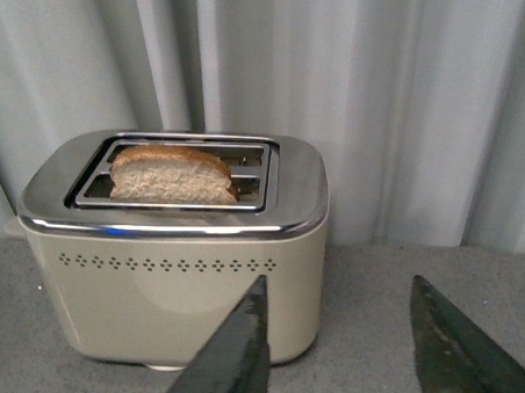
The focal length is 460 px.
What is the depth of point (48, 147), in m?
0.541
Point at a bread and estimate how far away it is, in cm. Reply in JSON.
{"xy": [156, 173], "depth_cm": 35.1}
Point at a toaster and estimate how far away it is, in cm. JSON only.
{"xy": [143, 276], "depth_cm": 36.3}
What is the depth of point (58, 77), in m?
0.474
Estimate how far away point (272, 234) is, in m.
0.345
